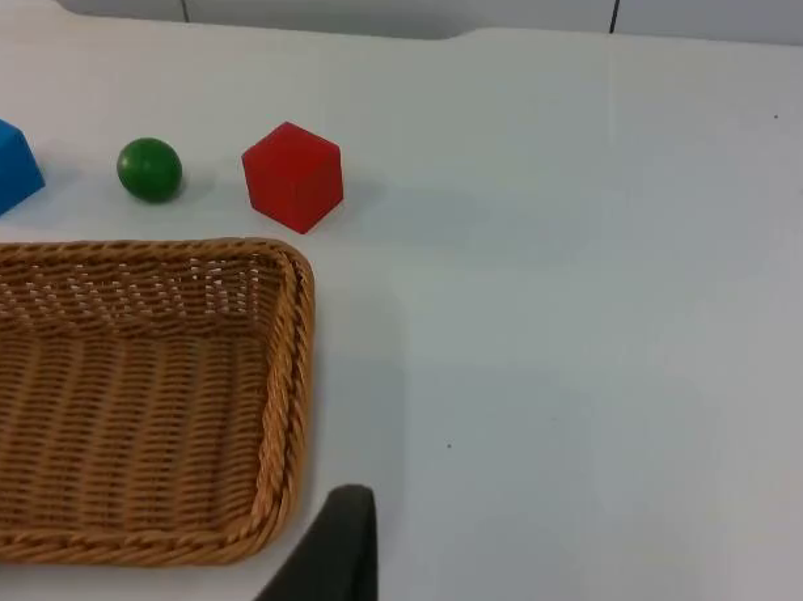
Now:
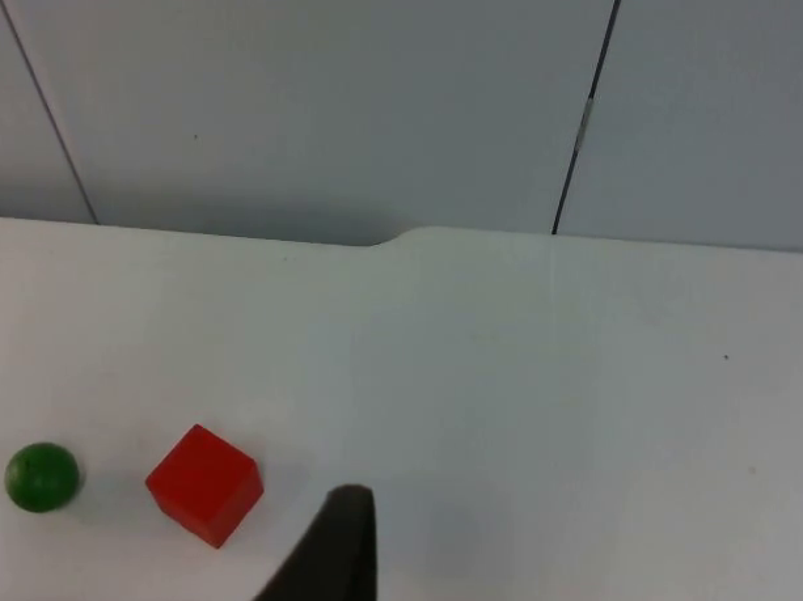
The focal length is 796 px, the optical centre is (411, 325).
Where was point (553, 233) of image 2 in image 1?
[610, 32]
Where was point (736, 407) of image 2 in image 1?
[787, 150]
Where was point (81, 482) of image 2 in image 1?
[183, 185]
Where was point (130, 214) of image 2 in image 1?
[223, 25]
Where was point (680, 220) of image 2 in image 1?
[731, 12]
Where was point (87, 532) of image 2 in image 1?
[186, 221]
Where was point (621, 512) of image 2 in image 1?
[677, 219]
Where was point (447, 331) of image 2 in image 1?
[511, 99]
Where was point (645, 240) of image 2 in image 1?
[698, 39]
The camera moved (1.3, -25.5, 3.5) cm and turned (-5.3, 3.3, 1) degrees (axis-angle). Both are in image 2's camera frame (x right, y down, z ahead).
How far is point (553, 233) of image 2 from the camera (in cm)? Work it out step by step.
Match in image 1: (610, 32)
Lens distortion: small
Without the rotation = (610, 32) rotated by (5.3, -3.3, -1) degrees = (563, -54)
Disparity in y = -54 − 233 = -287 px
Pixels from centre = -54 − 325 = -379 px
Depth = (focal length × move down − pixels from centre × move ahead) ÷ disparity = (796 × (-25.5) − (-379) × 3.5) ÷ (-287) = (-20298 − (-1326.5)) ÷ (-287) = -18971.5 ÷ (-287) = 66.1 cm
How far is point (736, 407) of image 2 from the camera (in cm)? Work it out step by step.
Match in image 1: (787, 150)
Lens distortion: small
Without the rotation = (787, 150) rotated by (5.3, -3.3, -1) degrees = (737, 70)
Disparity in y = 70 − 407 = -337 px
Pixels from centre = 70 − 325 = -255 px
Depth = (focal length × move down − pixels from centre × move ahead) ÷ disparity = (796 × (-25.5) − (-255) × 3.5) ÷ (-337) = (-20298 − (-892.5)) ÷ (-337) = -19405.5 ÷ (-337) = 57.6 cm
